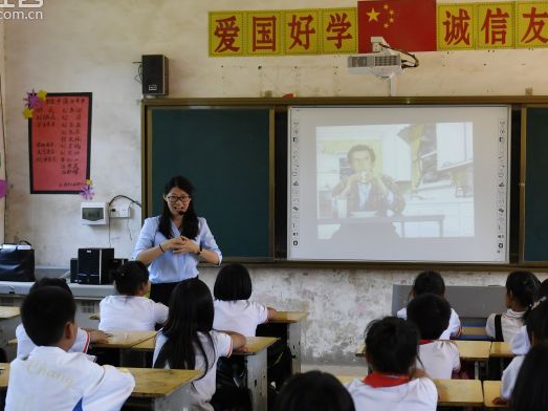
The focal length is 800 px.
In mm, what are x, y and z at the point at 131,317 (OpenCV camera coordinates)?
(-677, 537, 3935)

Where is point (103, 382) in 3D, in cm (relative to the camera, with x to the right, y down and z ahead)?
(-51, 53, 245)

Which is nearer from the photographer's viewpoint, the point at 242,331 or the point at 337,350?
the point at 242,331

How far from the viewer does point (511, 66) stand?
5.64 m

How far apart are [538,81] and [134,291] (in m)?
3.29

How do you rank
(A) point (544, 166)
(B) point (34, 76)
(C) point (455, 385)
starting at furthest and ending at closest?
(B) point (34, 76) > (A) point (544, 166) > (C) point (455, 385)

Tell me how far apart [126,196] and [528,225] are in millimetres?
3061

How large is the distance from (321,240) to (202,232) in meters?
1.49

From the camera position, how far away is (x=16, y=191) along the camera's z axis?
668 cm

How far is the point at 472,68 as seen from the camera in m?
5.71

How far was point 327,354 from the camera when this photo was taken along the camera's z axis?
604 centimetres

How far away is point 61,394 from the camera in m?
2.43

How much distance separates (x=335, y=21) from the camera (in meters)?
5.96

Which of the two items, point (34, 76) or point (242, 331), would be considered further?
point (34, 76)

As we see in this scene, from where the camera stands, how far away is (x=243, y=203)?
6.10 metres

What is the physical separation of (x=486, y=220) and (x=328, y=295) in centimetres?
131

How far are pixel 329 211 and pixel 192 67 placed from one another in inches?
59.2

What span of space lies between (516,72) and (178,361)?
11.9 ft

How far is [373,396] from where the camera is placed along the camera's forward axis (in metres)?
2.32

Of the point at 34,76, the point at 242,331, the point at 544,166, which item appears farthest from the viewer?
the point at 34,76

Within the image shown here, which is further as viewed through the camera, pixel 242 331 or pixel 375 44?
pixel 375 44

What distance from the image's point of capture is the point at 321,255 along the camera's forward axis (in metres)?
5.99

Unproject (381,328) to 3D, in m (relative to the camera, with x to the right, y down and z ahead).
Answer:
(0.32, 0.36, 2.34)
